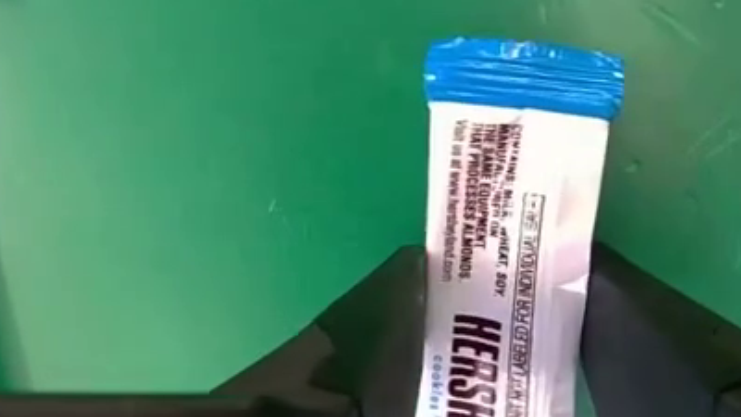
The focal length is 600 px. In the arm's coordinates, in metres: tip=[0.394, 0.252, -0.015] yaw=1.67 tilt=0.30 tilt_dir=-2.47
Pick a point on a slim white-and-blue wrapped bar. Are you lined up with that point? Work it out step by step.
Slim white-and-blue wrapped bar: pixel (506, 315)
Spot straight below the gripper: (506, 275)
Error right in the picture ≈ 0.002 m
Error up in the picture ≈ -0.002 m
Picture right, in the arm's axes = (cos(yaw), sin(yaw)) = (cos(1.67), sin(1.67)) = (-0.099, 0.995)
Picture up, in the arm's axes = (-sin(yaw), cos(yaw)) = (-0.995, -0.099)
Move = error right × picture right + error up × picture up = 0.002 × (-0.099, 0.995) + (-0.002) × (-0.995, -0.099) = (0.002, 0.002) m
New position = tip + move = (0.394, 0.252) + (0.002, 0.002) = (0.396, 0.254) m
Length of the move = √(0.002² + 0.002²) = 0.003 m
Lined up (within 0.02 m)? 0.003 < 0.02, so yes
